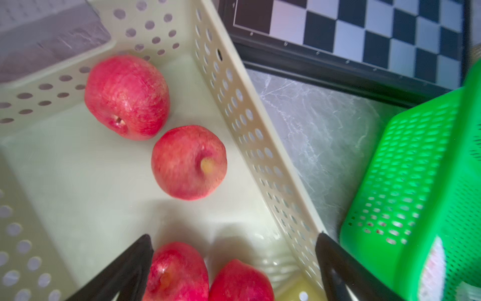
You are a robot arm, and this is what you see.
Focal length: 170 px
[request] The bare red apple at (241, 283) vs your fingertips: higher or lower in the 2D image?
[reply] lower
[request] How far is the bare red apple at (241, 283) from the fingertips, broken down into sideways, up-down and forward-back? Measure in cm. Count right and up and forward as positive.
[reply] 0.5, -6.9, 1.5
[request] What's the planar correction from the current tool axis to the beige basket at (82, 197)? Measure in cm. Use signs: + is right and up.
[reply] -14.4, -2.2
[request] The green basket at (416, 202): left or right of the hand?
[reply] right
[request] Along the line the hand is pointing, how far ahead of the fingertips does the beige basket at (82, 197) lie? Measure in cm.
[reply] 6.0
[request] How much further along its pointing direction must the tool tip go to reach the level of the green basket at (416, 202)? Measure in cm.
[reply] 3.5
